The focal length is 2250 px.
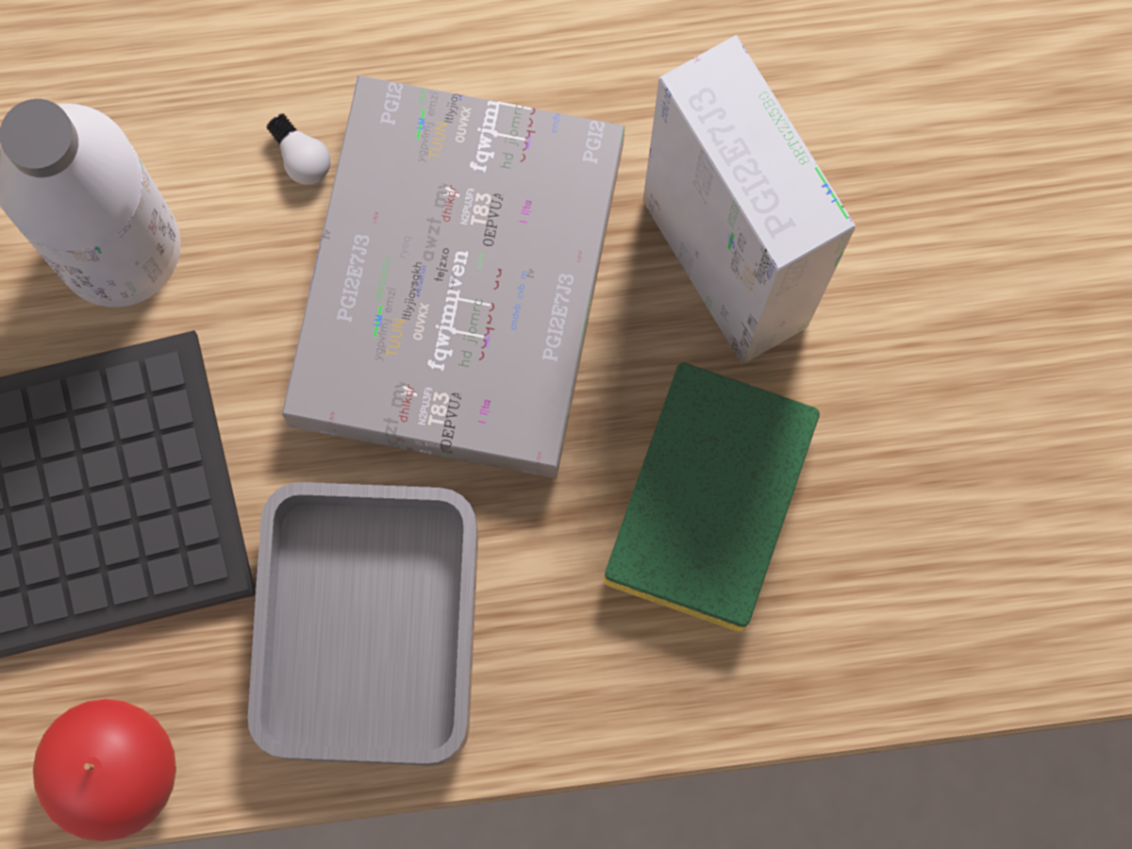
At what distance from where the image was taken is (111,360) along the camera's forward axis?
107.0 cm

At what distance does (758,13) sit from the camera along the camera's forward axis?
3.668ft

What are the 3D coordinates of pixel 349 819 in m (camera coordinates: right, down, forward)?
(-0.101, 0.185, 1.050)

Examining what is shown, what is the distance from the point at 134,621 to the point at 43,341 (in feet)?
0.481

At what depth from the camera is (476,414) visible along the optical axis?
3.432ft

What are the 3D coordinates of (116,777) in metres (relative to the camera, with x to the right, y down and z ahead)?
(-0.198, 0.156, 0.990)

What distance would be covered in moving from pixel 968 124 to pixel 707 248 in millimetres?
177

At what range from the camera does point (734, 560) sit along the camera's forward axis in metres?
1.039

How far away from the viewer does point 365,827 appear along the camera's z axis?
5.891 feet

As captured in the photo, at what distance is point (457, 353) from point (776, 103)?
21.3 cm

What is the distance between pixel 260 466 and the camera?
1.075 m

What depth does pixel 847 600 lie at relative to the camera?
1064 millimetres

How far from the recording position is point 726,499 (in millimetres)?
1044

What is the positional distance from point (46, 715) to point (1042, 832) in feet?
3.250
